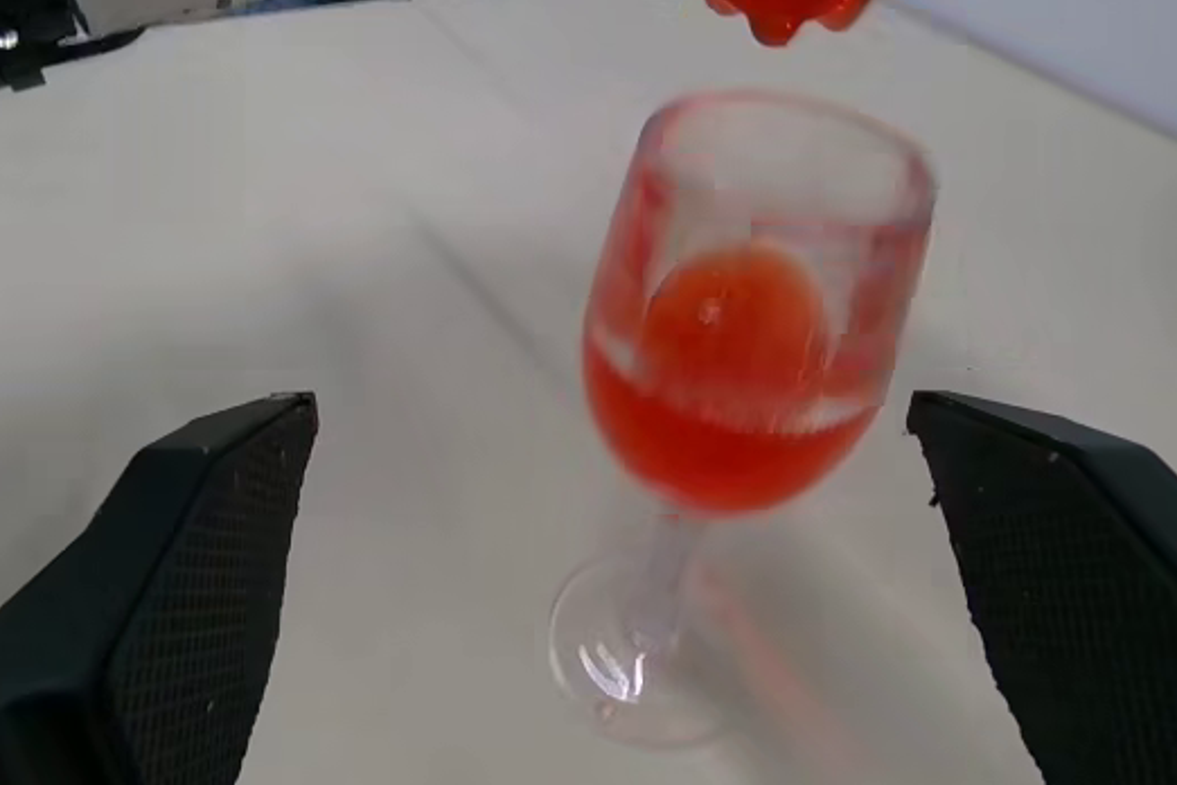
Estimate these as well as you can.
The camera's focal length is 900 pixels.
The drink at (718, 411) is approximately 5.2 centimeters in width.
